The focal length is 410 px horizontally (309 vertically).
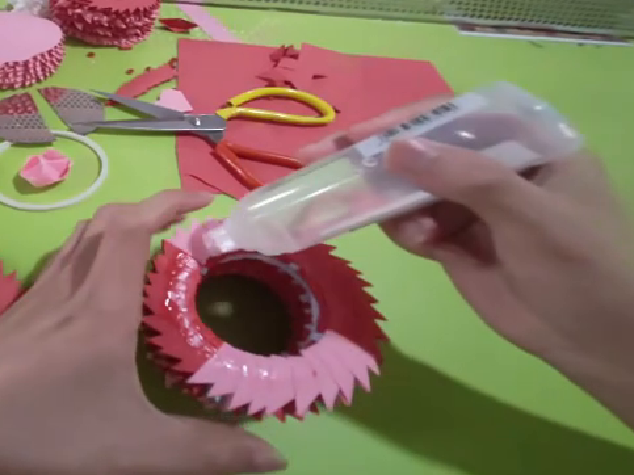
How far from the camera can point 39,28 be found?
10.33 inches

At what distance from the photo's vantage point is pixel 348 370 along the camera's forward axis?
0.701ft

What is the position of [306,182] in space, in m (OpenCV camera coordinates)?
(-0.003, -0.031, 0.193)

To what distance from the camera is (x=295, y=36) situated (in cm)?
45.9

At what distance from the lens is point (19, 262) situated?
8.66 inches

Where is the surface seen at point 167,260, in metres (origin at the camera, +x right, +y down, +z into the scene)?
(-0.069, 0.018, 0.203)

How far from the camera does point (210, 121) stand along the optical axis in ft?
1.075

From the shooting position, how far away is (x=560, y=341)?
0.217 meters

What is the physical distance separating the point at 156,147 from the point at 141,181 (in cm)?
4.3

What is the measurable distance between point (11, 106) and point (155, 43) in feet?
0.582

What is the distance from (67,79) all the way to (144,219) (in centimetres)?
26.3

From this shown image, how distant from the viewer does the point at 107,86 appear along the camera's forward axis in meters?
0.308

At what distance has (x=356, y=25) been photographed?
516mm

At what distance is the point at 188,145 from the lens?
314mm

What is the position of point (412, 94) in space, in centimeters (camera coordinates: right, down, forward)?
(10.1, -19.3, 45.9)
